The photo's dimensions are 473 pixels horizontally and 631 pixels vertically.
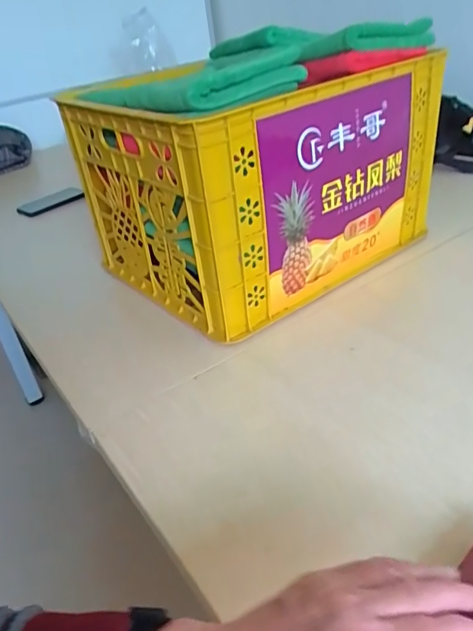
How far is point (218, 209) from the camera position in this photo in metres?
0.575

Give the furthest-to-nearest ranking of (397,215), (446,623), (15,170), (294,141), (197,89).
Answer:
1. (15,170)
2. (397,215)
3. (294,141)
4. (197,89)
5. (446,623)

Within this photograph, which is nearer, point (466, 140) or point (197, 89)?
point (197, 89)

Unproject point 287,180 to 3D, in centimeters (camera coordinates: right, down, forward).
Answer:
(6.3, -16.7, 62.7)

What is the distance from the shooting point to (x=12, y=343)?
1.951 m

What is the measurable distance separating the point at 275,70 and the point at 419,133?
11.39 inches

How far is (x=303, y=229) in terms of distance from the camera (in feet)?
2.225

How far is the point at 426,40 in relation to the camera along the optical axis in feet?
2.502

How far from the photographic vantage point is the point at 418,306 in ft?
2.502

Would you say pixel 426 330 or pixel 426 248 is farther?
pixel 426 248

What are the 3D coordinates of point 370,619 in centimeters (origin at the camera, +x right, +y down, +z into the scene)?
(6.9, 15.6, 26.0)

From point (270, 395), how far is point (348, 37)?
47.3 cm

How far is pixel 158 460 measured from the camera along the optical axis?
633 mm

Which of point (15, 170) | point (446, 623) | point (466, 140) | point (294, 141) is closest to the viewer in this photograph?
point (446, 623)

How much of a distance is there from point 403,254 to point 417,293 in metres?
0.104

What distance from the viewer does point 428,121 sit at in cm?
80.7

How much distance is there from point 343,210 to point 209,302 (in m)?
0.242

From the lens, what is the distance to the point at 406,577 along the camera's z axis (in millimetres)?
290

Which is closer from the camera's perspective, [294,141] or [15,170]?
[294,141]

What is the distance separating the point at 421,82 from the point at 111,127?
0.459 meters

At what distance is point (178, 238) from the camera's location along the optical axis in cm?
67.2

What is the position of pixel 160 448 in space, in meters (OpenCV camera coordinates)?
(-0.095, 0.167, 0.635)

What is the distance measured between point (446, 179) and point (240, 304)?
75.6 centimetres
